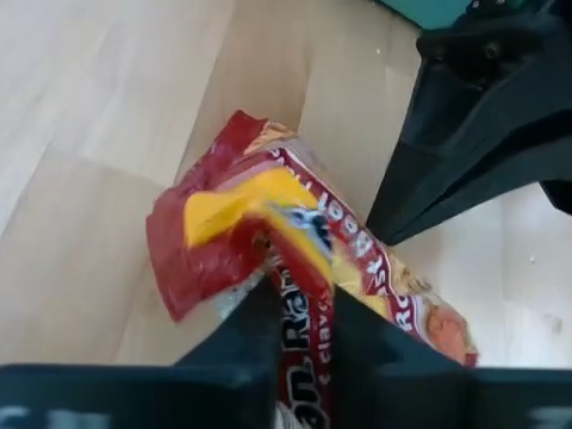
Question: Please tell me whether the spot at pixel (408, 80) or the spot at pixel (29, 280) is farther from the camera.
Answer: The spot at pixel (408, 80).

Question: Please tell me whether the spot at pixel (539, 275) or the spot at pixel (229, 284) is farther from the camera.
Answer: The spot at pixel (539, 275).

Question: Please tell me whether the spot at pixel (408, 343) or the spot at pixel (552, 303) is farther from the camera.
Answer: The spot at pixel (552, 303).

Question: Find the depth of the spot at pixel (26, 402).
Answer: 0.034 metres.

